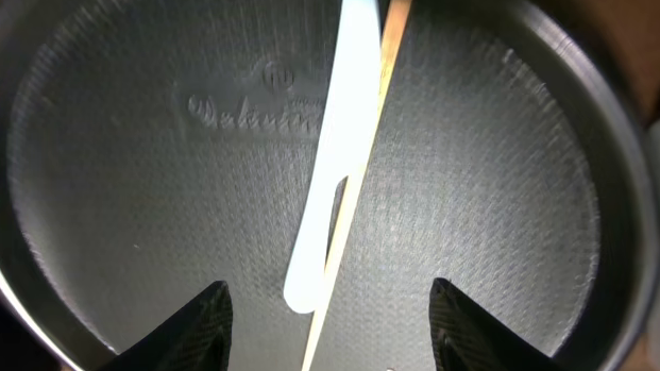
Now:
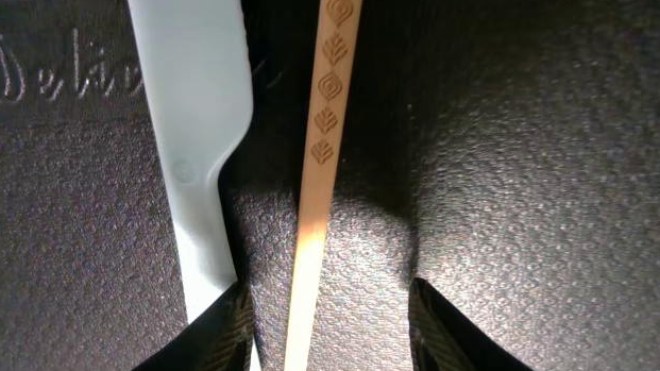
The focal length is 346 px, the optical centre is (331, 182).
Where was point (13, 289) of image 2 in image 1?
[170, 226]
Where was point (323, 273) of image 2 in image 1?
[350, 232]
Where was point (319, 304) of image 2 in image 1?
[345, 250]
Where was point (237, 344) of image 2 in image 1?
on the gripper
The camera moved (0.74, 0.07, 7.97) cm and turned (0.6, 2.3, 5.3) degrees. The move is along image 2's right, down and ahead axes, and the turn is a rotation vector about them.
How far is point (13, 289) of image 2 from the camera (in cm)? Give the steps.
Same point in image 1: (170, 226)
Lens distortion: small
With the camera's turn undone = (170, 226) rotated by (-0.6, -2.3, -5.3) degrees = (158, 246)
Disparity in x = 158 - 13 = 145 px
Pixels from centre = 158 - 331 = -173 px
Depth = (focal length * move right - pixels from centre * move ahead) / disparity = (346 * 0.74 - (-173) * 7.97) / 145 = (256.04 - (-1378.81)) / 145 = 1634.85 / 145 = 11.3 cm
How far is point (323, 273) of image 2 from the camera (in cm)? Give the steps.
Same point in image 1: (350, 232)
Lens distortion: small
With the camera's turn undone = (350, 232) rotated by (-0.6, -2.3, -5.3) degrees = (341, 234)
Disparity in y = 234 - 273 = -39 px
Pixels from centre = 234 - 182 = 52 px
Depth = (focal length * move down - pixels from centre * move ahead) / disparity = (346 * 0.07 - 52 * 7.97) / (-39) = (24.22 - 414.44) / (-39) = -390.22 / (-39) = 10.0 cm
